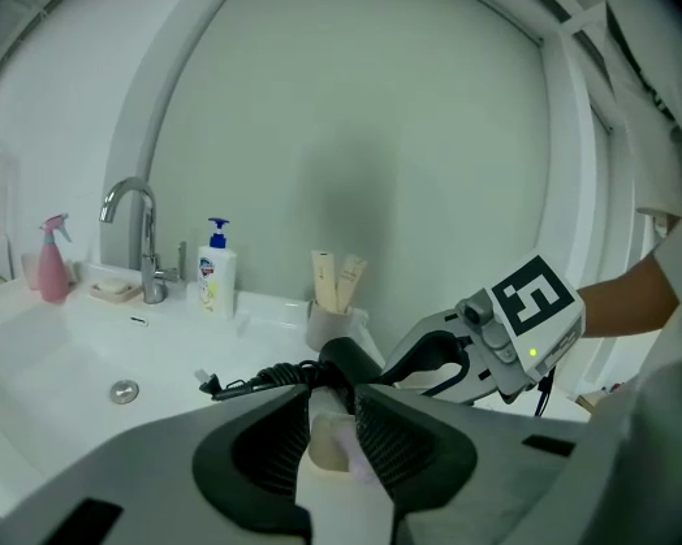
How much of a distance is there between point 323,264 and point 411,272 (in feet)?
1.161

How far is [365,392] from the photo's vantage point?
0.089 meters

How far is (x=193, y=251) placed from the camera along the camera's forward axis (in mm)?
524

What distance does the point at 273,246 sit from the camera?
561 millimetres

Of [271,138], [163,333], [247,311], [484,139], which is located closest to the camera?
[163,333]

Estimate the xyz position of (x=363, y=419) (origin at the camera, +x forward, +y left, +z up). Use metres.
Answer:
(0.085, -0.012, -0.075)

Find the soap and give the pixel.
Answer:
(115, 290)

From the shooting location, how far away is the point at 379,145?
54.6 cm

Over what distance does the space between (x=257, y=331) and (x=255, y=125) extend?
577mm

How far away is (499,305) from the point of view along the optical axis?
14.2 centimetres

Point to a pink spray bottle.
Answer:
(52, 259)

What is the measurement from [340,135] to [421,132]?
0.871 feet

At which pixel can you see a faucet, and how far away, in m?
[151, 277], 0.328 m

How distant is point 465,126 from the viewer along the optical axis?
0.566 metres

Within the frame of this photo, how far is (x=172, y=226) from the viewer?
50.3 cm

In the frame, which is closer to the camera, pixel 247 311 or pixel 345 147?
pixel 247 311

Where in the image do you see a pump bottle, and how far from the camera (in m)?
(218, 268), 0.337 m

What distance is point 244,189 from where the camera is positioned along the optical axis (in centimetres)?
51.9

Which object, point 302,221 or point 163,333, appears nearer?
point 163,333

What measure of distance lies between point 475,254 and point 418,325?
2.035 feet

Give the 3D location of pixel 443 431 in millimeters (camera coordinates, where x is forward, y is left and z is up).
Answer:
(45, -32, -47)
